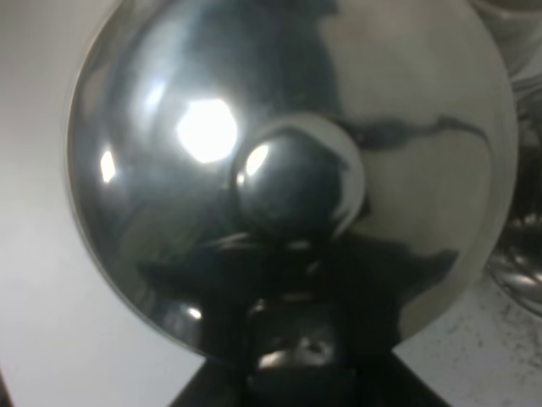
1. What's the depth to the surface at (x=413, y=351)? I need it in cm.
Looks like 19.8 cm.
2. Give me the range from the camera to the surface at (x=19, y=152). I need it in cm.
I'd say 19.8 cm.
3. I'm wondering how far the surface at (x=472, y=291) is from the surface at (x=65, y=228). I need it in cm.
Around 15.9 cm.
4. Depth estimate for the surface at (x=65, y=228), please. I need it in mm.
The surface at (x=65, y=228) sits about 198 mm away.
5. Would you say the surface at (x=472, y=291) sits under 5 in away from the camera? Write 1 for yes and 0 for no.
0
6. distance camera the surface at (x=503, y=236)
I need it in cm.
About 19.3 cm.
